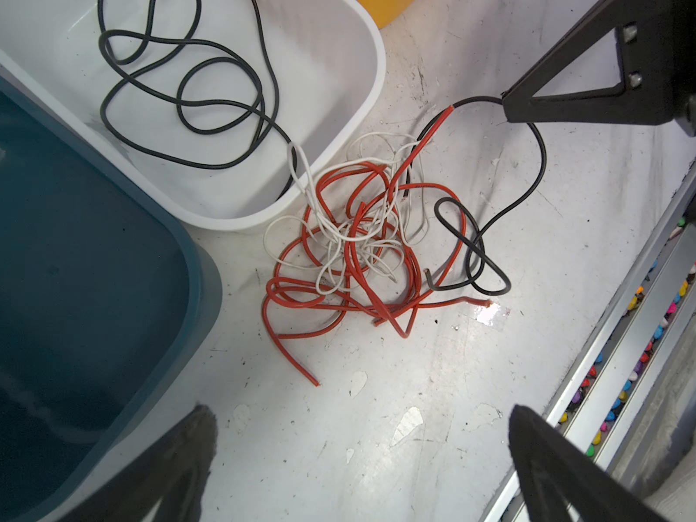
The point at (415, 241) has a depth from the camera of 0.231 meters.
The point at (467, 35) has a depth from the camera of 0.255 meters.
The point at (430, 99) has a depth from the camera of 0.246 meters.
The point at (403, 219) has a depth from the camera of 0.233 meters.
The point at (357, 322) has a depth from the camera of 0.222 meters.
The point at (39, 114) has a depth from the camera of 0.162 meters.
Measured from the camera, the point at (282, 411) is 0.213 meters away.
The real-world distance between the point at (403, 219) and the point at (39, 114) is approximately 0.221 meters.
